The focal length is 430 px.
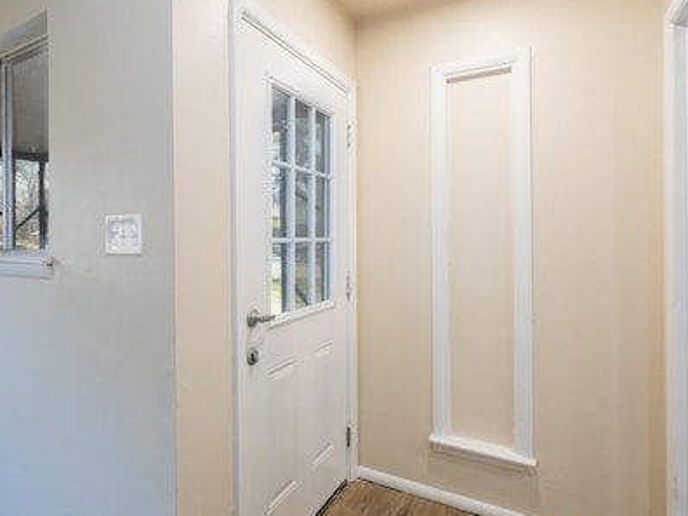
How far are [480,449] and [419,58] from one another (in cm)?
182

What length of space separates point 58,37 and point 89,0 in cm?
19

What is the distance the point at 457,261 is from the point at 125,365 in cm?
150

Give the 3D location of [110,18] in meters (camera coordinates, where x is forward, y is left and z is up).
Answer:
(1.17, 0.71, 0.73)

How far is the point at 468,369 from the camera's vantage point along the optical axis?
2.13 metres

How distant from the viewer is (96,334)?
4.08ft

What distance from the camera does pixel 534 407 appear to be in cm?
201

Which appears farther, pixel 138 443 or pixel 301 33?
pixel 301 33

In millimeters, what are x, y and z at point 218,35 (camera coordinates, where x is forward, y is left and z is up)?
(1258, 399, 696)

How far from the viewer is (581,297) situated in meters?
1.93

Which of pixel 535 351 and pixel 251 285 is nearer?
pixel 251 285

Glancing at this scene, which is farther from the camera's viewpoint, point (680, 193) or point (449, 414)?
point (449, 414)

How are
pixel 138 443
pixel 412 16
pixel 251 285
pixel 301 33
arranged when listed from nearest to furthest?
pixel 138 443
pixel 251 285
pixel 301 33
pixel 412 16

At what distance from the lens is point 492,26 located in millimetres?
1986

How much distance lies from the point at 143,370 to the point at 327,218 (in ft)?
3.70

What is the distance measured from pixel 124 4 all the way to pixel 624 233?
1.96 metres

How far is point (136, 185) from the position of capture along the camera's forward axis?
1153 mm

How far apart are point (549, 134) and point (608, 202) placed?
351 millimetres

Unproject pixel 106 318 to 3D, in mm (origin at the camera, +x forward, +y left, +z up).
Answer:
(1223, 732, -185)

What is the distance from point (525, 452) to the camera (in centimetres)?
203

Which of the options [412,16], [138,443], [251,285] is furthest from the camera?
[412,16]

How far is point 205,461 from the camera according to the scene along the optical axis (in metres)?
1.25

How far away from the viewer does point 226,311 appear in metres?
1.33
